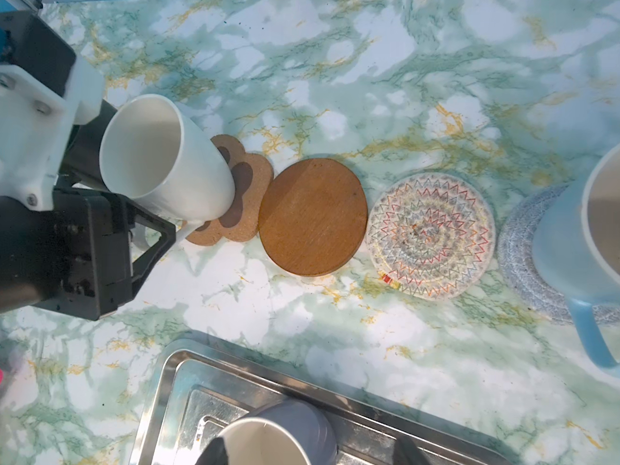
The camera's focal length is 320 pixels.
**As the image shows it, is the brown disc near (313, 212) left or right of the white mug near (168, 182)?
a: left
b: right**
b

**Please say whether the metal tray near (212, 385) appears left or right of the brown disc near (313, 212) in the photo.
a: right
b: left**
b

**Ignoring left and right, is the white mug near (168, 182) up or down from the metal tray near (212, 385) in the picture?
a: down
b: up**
b

